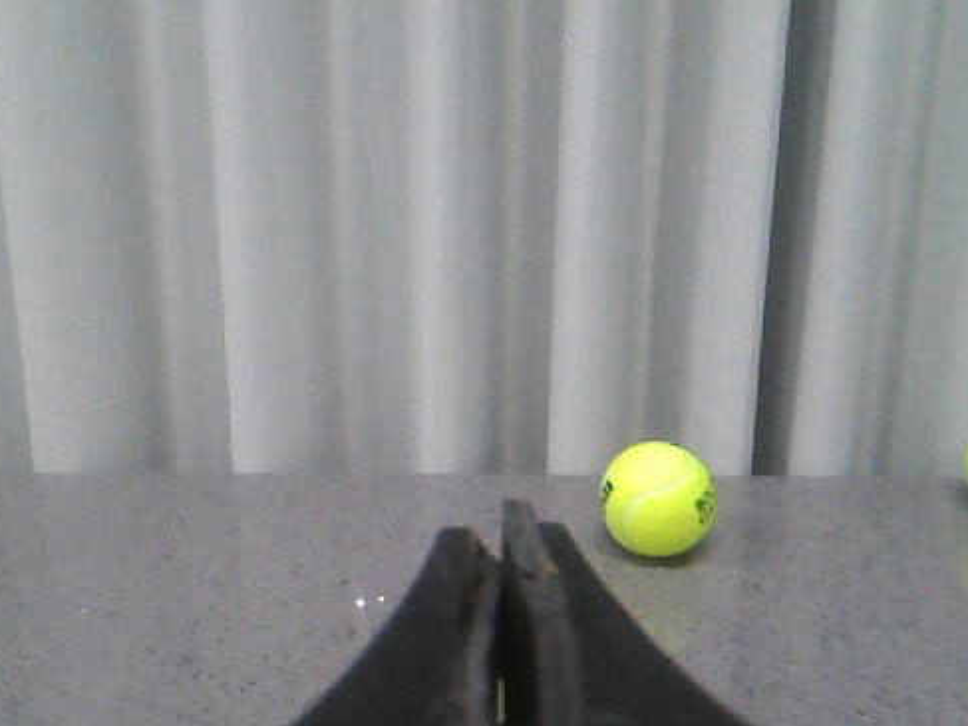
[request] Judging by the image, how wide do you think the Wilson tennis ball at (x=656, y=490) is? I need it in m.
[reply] 0.066 m
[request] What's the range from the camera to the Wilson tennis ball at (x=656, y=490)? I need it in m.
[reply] 0.553 m
